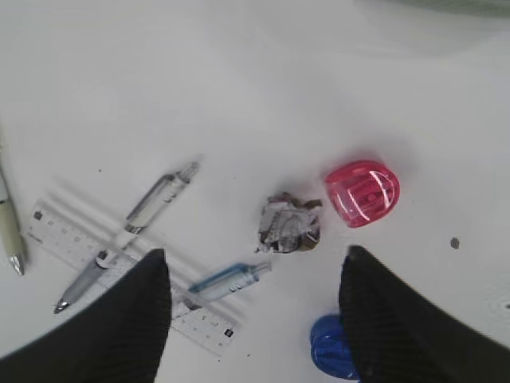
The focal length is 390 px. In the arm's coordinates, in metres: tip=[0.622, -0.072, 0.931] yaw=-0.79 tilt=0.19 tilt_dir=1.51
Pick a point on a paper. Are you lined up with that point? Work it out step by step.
Paper: pixel (288, 223)
Where the gripper would land: (275, 156)
Offset right in the image ≈ 0.010 m
Offset up in the image ≈ -0.035 m
Image right, in the arm's axes = (cos(yaw), sin(yaw)) = (cos(-0.79), sin(-0.79)) = (0.704, -0.710)
Image up, in the arm's axes = (-sin(yaw), cos(yaw)) = (0.710, 0.704)
Move = offset right × image right + offset up × image up = 0.010 × (0.704, -0.710) + (-0.035) × (0.710, 0.704) = (-0.018, -0.032) m
New position = tip + move = (0.622, -0.072) + (-0.018, -0.032) = (0.604, -0.104) m
Length of the move = √((-0.018)² + (-0.032)²) = 0.037 m
Lined up (within 0.02 m)? 0.037 ≥ 0.02, so no
